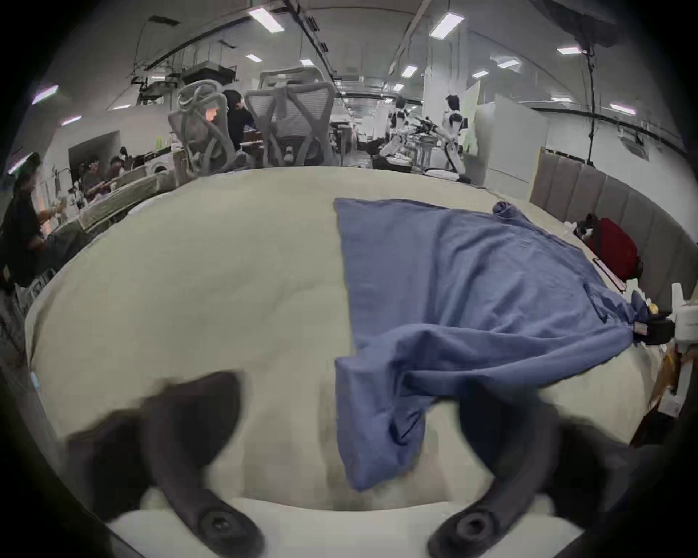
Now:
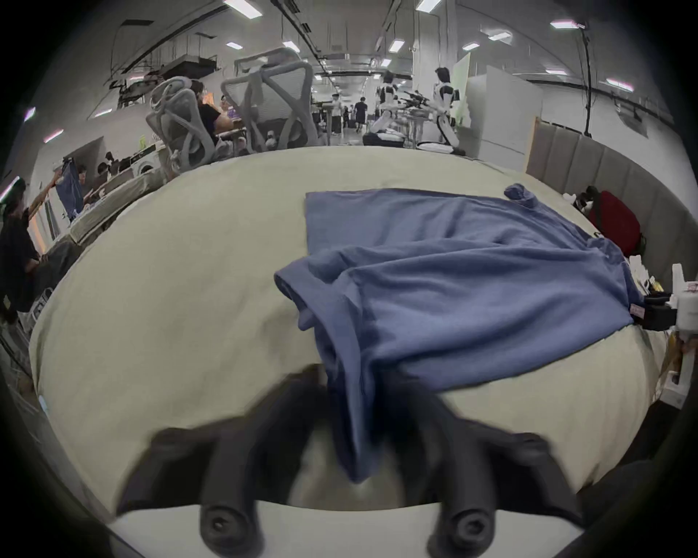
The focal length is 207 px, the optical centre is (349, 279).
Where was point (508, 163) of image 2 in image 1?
[512, 192]
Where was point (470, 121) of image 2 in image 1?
[477, 149]
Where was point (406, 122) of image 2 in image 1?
[414, 148]
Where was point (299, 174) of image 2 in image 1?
[318, 192]
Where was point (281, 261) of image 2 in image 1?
[311, 271]
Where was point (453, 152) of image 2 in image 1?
[459, 179]
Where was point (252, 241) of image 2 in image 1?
[281, 251]
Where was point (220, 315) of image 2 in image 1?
[254, 314]
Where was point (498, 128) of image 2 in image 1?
[505, 157]
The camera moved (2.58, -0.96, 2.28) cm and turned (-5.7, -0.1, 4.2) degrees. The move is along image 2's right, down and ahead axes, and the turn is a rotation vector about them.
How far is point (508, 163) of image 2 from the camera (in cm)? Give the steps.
Same point in image 1: (512, 192)
Lens distortion: too large to triangulate
Estimated depth ~ 220.1 cm
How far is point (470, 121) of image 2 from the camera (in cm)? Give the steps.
Same point in image 1: (477, 149)
Lens distortion: too large to triangulate
Estimated depth ~ 228.6 cm
